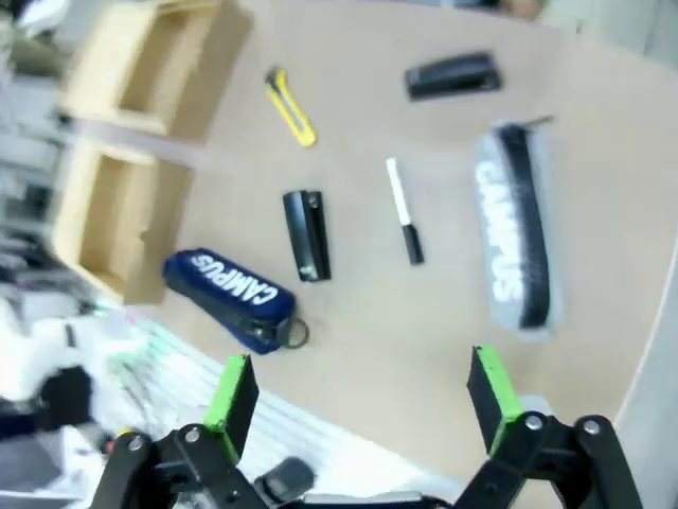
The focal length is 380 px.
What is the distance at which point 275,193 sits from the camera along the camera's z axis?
1.769 ft

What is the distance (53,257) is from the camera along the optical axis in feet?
6.980

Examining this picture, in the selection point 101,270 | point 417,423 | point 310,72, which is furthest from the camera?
point 101,270

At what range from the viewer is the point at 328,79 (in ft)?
1.679

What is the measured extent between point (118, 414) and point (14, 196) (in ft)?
8.177

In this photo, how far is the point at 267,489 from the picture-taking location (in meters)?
0.605

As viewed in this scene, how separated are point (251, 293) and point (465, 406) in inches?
12.26

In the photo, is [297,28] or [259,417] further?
[259,417]

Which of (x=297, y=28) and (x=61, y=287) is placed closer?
(x=297, y=28)

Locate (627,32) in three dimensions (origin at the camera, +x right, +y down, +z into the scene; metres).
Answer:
(1.096, -0.873, 0.973)

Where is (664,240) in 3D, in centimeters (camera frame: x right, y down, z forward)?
(37.9, -2.6, 33.4)

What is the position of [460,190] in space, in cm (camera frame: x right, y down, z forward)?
(14.4, -8.5, 43.7)

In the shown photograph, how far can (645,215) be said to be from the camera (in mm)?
344

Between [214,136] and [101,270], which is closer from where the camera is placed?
[214,136]

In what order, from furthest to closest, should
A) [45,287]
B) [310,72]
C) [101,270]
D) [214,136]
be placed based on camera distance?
1. [45,287]
2. [101,270]
3. [214,136]
4. [310,72]

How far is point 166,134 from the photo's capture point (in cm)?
52.3

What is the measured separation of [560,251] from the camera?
1.269 feet

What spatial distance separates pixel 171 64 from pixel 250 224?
1.327 feet

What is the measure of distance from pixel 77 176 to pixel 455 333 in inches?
29.42

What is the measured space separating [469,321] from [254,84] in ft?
1.560

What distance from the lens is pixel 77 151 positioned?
78.5 centimetres

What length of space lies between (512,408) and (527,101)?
0.428 metres

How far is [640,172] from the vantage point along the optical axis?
346mm
